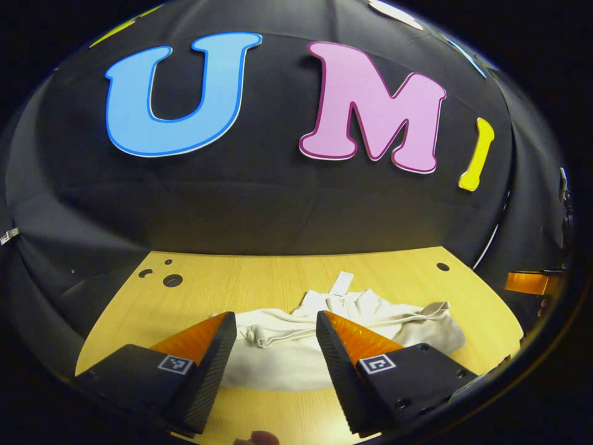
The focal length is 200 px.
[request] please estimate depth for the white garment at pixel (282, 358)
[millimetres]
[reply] 259 millimetres
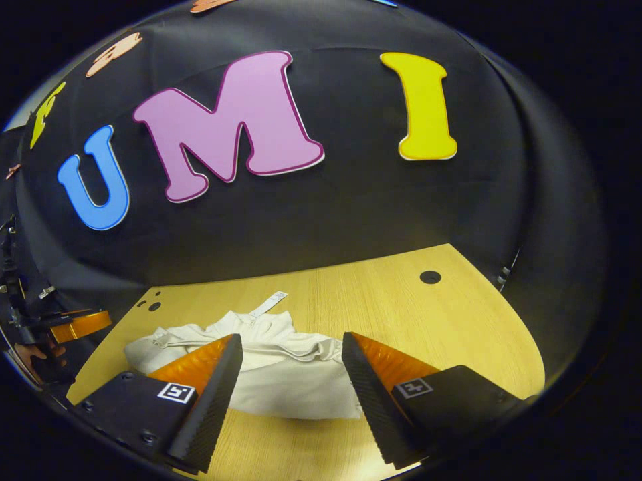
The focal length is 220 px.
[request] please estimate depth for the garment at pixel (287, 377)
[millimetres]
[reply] 295 millimetres
